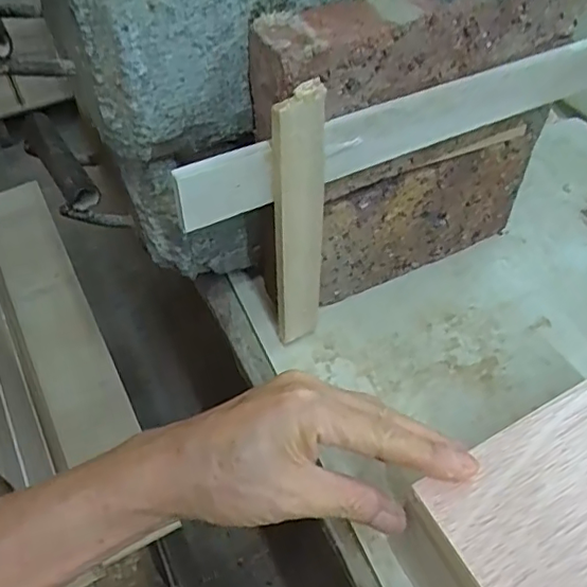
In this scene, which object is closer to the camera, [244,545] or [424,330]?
[424,330]

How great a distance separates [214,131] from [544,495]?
9.90 inches

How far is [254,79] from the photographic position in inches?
12.27

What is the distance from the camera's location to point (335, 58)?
0.946ft

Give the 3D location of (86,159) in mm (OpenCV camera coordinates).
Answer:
(-169, -109, 483)

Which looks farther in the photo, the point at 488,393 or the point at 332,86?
the point at 488,393

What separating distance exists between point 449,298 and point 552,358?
0.084m

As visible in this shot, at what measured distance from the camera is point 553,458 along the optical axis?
0.277 metres

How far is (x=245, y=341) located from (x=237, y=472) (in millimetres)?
181

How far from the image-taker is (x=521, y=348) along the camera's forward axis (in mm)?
425

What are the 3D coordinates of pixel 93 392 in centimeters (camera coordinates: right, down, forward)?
(-23.1, 11.5, 68.4)

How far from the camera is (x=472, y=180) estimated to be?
42.7 cm

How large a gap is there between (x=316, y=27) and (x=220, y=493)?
0.745 feet

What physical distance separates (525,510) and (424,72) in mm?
228

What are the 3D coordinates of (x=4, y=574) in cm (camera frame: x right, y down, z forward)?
(-13.4, 13.0, 27.4)

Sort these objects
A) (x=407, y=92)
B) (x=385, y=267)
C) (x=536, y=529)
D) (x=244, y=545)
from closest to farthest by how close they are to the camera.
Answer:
(x=536, y=529)
(x=407, y=92)
(x=385, y=267)
(x=244, y=545)

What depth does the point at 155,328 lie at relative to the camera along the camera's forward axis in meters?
1.252

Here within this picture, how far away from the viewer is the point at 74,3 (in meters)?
0.260

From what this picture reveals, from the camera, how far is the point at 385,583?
0.332m

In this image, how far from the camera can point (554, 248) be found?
48.7 cm

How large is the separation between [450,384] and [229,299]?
0.588 feet

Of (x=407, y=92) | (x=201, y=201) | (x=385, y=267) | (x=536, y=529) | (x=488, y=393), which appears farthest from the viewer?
(x=385, y=267)
